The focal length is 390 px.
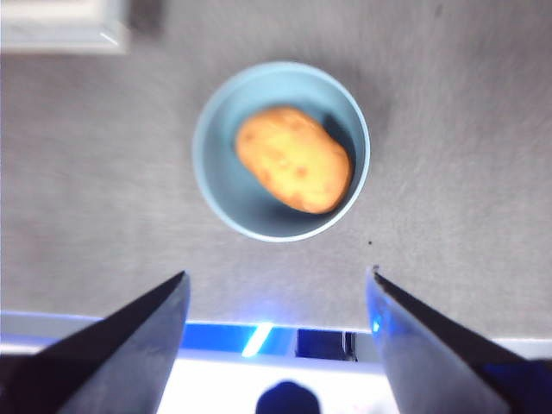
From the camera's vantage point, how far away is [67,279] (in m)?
0.352

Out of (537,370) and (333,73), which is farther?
(333,73)

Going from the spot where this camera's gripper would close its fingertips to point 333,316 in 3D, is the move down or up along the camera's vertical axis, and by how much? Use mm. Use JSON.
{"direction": "down", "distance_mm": 64}

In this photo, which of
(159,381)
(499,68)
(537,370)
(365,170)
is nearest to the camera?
(537,370)

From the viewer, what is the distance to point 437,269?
0.996 ft

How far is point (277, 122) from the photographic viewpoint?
267 millimetres

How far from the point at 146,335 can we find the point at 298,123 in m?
0.200

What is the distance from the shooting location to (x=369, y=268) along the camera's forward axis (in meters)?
0.312

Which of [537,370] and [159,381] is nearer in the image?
[537,370]

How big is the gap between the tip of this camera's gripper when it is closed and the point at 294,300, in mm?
196

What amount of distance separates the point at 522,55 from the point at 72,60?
0.371 m

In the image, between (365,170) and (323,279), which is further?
(323,279)

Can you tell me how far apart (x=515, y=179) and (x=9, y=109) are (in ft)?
1.428

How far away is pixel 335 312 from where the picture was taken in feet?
1.041

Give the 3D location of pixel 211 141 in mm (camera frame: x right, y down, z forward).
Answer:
(-52, -47, 285)

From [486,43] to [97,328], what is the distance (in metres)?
0.323

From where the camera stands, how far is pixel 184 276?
4.76 inches

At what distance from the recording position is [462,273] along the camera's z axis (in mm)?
301

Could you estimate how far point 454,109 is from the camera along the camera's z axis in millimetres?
299

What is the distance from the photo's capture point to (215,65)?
328mm

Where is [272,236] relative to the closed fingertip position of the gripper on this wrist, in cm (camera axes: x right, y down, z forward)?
(-0.7, -0.5, 13.2)

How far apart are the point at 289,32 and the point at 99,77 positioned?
0.171m

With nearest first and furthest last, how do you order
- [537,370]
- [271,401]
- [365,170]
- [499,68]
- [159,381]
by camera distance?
[537,370] < [159,381] < [365,170] < [499,68] < [271,401]

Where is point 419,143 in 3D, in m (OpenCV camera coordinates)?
(0.106, -0.048, 0.304)

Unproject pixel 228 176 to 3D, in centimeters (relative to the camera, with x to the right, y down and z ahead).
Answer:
(-4.1, -2.2, 29.6)

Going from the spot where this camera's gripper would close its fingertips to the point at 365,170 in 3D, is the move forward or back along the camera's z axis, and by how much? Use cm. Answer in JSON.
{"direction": "forward", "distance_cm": 12.0}

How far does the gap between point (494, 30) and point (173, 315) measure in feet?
1.033
